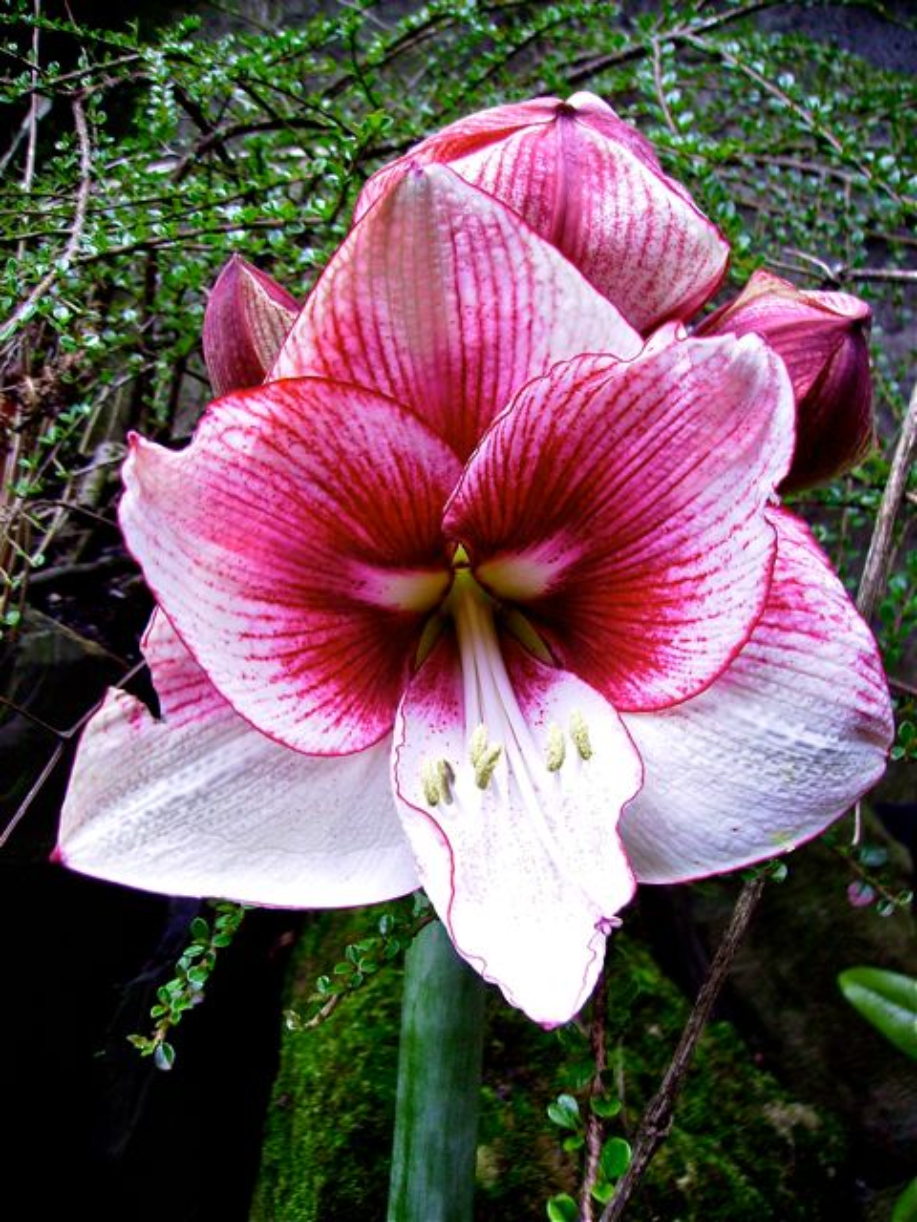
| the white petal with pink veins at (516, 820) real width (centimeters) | 4.7 |
